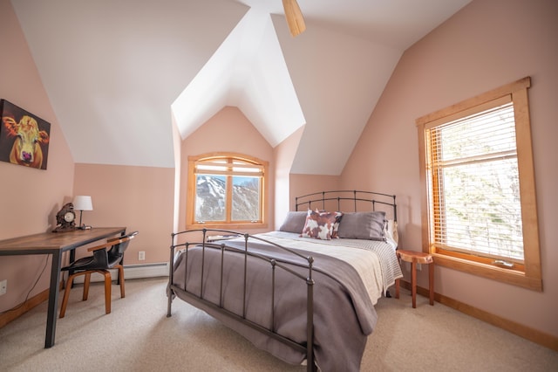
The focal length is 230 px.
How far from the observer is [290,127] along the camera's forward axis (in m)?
3.66

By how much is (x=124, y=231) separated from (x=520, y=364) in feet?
13.3

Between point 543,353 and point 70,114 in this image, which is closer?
point 543,353

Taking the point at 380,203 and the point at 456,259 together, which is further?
the point at 380,203

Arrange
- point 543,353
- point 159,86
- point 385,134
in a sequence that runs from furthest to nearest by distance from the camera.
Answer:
point 385,134, point 159,86, point 543,353

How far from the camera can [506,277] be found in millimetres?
1945

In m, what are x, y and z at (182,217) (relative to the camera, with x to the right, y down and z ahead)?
(-1.61, 0.53, 3.83)

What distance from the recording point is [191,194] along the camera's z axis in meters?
3.90

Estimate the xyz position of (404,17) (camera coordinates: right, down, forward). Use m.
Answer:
(1.31, -1.77, 2.39)

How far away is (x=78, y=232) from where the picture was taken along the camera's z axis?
2549 millimetres

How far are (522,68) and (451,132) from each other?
2.41ft

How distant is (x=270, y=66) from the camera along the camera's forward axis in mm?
2941

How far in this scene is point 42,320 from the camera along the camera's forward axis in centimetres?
207

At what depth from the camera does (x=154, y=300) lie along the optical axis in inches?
98.6

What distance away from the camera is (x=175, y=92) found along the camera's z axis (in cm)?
274

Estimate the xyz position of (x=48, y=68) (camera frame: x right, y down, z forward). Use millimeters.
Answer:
(-2356, -1198, 2336)

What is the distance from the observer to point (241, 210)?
4.26m

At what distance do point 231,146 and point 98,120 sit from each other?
6.22 ft

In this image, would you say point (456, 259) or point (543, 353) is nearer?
point (543, 353)

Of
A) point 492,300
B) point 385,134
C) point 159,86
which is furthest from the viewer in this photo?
point 385,134

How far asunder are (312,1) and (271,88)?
1226mm

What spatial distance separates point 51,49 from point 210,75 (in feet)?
4.94

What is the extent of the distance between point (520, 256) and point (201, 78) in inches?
144
